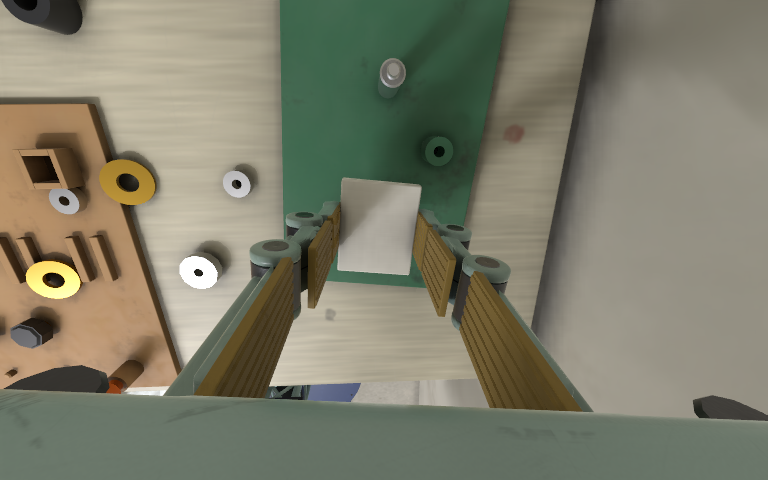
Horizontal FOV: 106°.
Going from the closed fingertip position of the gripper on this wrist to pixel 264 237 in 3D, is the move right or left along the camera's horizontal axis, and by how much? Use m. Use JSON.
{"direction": "left", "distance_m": 0.114}

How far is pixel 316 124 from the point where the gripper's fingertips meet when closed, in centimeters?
11.5

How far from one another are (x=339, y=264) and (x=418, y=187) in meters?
0.082

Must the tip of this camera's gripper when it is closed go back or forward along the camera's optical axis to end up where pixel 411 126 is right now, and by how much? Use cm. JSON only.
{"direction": "forward", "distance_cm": 4.4}

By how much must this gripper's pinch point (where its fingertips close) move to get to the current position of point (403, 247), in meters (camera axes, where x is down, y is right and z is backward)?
(0.008, 0.019, -0.018)

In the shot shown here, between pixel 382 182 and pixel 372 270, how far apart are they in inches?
2.65

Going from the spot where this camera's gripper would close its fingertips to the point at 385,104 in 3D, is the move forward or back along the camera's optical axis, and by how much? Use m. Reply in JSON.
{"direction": "forward", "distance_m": 0.038}

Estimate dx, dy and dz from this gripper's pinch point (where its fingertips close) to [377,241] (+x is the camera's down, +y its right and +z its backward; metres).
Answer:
(0.003, -0.001, -0.015)

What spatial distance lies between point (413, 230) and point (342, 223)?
0.052 metres

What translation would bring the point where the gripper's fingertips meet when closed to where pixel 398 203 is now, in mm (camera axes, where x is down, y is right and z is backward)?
(-24, 14, -6)

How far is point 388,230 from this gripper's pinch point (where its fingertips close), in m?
0.015

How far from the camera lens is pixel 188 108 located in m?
0.246

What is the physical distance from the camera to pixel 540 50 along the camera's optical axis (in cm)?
24.1

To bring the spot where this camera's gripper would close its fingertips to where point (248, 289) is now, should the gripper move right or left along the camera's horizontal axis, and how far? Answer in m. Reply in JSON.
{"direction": "left", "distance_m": 0.046}

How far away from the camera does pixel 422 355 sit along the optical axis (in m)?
0.347

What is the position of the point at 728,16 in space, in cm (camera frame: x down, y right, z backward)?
(-12.5, 19.2, -16.2)

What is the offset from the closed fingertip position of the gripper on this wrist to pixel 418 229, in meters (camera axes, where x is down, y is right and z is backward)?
(-0.005, 0.028, -0.003)

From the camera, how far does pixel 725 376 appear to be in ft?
0.550

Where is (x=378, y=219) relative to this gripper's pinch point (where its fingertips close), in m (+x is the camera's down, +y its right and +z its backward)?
(-0.012, 0.000, -0.009)

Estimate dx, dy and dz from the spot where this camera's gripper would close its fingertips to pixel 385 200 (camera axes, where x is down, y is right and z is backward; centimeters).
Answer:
(-2.5, 0.5, -0.4)
